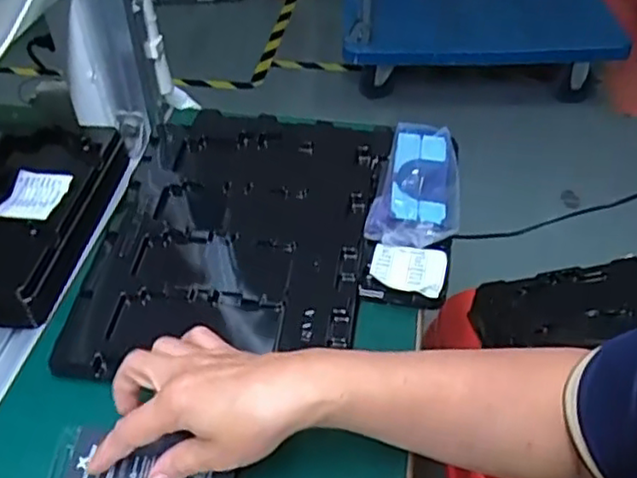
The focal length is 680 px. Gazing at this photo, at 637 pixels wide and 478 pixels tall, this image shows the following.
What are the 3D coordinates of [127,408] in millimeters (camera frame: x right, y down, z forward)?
(-129, 114, 457)

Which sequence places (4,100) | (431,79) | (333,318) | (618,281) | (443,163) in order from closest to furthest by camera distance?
(333,318)
(443,163)
(4,100)
(618,281)
(431,79)

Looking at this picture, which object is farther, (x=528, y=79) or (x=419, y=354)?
(x=528, y=79)

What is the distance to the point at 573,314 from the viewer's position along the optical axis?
2.671ft

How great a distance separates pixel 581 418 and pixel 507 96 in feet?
5.786

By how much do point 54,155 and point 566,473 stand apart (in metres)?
0.558

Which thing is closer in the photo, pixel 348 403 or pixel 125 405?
pixel 348 403

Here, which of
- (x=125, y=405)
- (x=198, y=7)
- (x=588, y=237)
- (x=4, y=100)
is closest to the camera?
(x=125, y=405)

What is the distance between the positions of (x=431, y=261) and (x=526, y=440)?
18.3 centimetres

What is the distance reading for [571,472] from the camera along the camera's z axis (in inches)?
16.67

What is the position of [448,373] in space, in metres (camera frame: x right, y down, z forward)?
(0.080, 0.083, 0.419)

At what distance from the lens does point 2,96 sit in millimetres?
760

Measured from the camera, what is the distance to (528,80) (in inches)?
79.52

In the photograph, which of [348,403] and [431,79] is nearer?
[348,403]

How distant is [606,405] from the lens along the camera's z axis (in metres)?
0.366

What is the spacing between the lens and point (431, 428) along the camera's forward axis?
0.418 metres

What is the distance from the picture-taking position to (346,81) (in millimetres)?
2155

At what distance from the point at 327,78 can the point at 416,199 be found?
5.550 ft

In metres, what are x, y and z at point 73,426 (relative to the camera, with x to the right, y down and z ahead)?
(-0.170, 0.130, 0.471)

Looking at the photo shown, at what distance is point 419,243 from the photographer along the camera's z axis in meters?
0.564

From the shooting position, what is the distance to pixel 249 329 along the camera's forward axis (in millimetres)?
536

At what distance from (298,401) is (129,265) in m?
0.224

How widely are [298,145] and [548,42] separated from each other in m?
1.473
